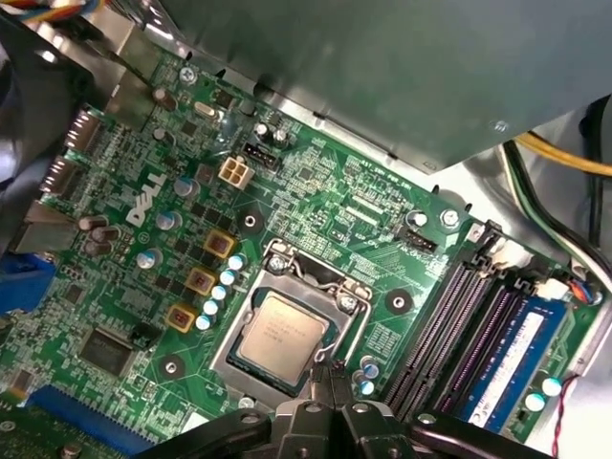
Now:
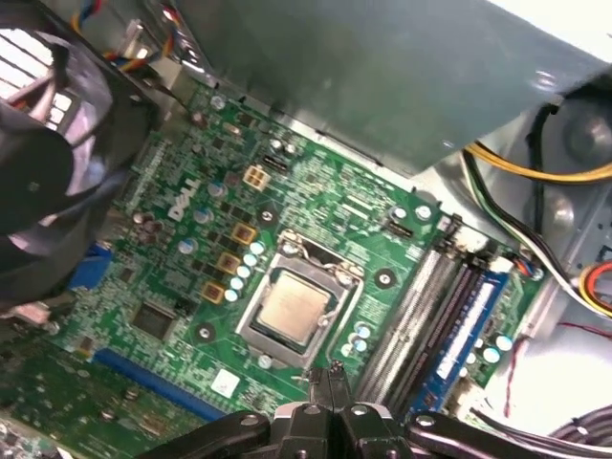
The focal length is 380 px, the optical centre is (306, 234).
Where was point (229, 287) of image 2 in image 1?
[200, 312]
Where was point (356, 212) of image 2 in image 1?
[362, 217]
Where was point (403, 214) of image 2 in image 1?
[423, 220]
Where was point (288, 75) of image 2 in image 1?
[271, 30]
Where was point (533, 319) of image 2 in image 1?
[584, 354]
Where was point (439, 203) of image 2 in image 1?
[468, 206]
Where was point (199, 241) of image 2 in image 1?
[164, 252]
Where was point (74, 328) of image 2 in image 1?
[8, 359]
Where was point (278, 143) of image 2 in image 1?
[264, 129]
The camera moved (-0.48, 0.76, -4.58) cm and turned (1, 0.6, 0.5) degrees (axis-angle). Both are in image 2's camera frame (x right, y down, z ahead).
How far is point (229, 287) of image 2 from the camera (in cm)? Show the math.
Match in image 1: (200, 312)
Lens distortion: small
Corrected for the turn = (200, 312) rotated by (-1, -0.6, -0.5) degrees = (196, 320)
Disparity in x = 196 - 229 = -33 px
Pixels from centre = 196 - 306 = -110 px
Depth = (focal length * move right - pixels from centre * move ahead) / disparity = (380 * (-0.48) - (-110) * (-4.58)) / (-33) = (-182.4 - 503.8) / (-33) = -686.2 / (-33) = 20.8 cm
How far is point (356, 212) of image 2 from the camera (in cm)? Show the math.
Match in image 1: (362, 217)
Lens distortion: small
Corrected for the turn = (362, 217) rotated by (-1, -0.6, -0.5) degrees = (358, 223)
Disparity in y = 223 - 212 = 11 px
Pixels from centre = 223 - 234 = -11 px
Depth = (focal length * move down - pixels from centre * move ahead) / disparity = (380 * 0.76 - (-11) * (-4.58)) / 11 = (288.8 - 50.38) / 11 = 238.42 / 11 = 21.7 cm
